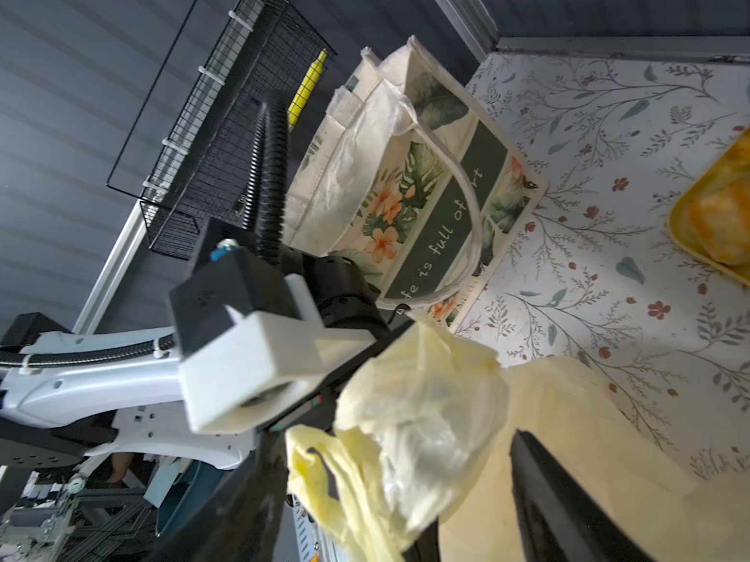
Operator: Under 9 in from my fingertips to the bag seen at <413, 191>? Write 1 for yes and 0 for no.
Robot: 0
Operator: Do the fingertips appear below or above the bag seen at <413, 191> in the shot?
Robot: below
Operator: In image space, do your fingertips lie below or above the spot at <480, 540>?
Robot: above
